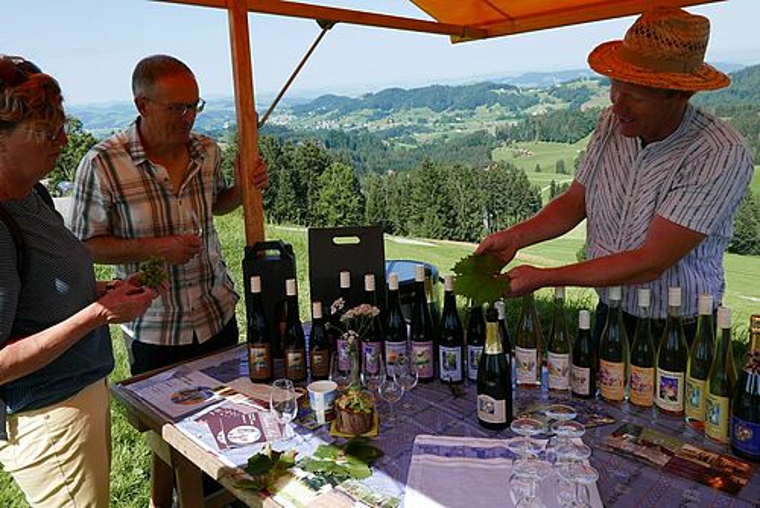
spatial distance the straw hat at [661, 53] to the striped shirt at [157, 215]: 5 ft.
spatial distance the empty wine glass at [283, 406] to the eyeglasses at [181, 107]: 3 ft.
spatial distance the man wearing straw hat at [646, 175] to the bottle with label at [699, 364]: 2 ft.
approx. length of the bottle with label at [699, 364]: 1 ft.
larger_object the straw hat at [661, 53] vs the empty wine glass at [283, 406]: The straw hat.
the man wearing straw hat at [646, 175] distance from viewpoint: 7 ft.
